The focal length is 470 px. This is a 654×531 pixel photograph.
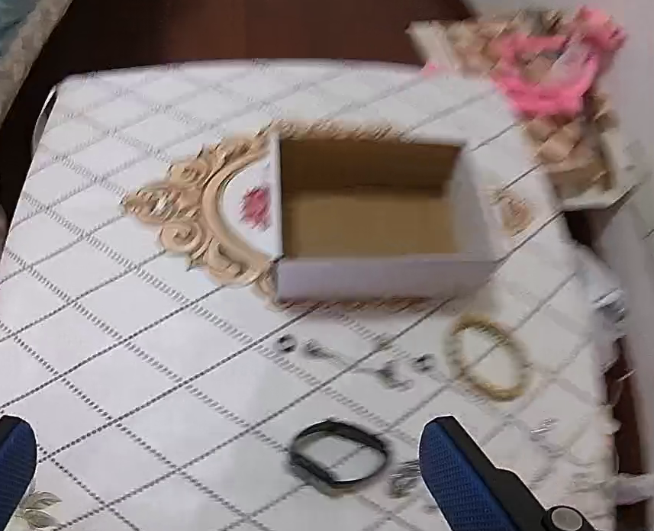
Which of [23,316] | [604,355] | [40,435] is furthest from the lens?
[604,355]

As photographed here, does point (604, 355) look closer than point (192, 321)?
No

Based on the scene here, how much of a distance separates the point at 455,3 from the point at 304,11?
555 millimetres

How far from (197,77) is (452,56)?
2.179 feet

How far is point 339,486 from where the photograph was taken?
327 mm

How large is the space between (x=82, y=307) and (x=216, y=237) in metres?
0.137

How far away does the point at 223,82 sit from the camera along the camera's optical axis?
0.520 m

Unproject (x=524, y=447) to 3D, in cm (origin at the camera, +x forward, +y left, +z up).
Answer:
(35.9, -17.8, -15.1)

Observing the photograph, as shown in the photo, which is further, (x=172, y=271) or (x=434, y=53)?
(x=434, y=53)

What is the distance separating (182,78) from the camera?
519 millimetres

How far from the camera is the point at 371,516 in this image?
0.320 m

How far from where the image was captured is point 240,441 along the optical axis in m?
0.335

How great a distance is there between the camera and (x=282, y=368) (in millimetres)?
367

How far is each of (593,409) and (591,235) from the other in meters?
0.704

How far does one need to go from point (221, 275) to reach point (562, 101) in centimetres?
75.3

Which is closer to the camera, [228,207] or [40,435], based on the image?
[40,435]

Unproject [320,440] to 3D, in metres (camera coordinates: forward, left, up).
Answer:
(0.344, 0.002, -0.133)

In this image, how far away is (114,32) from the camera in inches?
49.35

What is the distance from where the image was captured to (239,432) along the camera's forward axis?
0.338 meters

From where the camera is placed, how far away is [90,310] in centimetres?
36.7

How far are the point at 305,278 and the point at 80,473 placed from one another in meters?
0.238

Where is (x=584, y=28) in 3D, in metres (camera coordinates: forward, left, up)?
(0.759, -0.550, 0.468)

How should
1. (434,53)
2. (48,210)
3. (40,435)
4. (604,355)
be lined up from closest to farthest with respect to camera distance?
(40,435) → (48,210) → (604,355) → (434,53)
